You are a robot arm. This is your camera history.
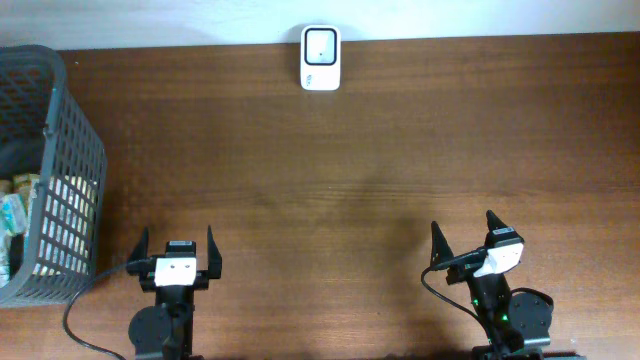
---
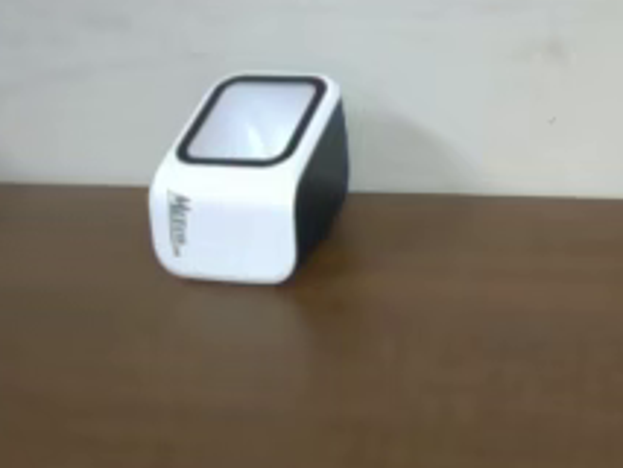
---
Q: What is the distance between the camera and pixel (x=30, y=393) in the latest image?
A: Approximately 48.4 cm.
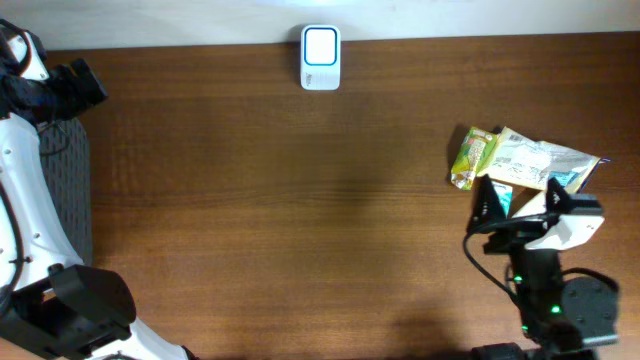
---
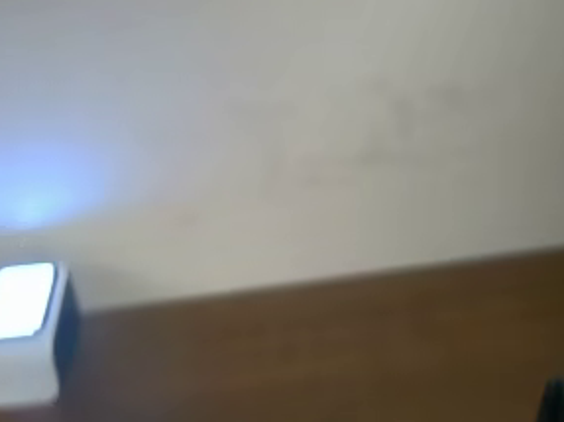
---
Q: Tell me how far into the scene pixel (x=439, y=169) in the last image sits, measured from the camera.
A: Approximately 65.4 cm.
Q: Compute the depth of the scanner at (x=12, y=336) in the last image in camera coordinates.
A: Approximately 57.3 cm.
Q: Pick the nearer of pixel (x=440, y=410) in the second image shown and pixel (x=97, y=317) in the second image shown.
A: Pixel (x=440, y=410) in the second image shown.
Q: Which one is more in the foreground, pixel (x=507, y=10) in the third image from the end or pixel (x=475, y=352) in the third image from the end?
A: Pixel (x=475, y=352) in the third image from the end.
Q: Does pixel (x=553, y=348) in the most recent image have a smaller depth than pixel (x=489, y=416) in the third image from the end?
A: No.
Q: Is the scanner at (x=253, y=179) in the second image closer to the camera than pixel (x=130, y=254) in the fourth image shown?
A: Yes.
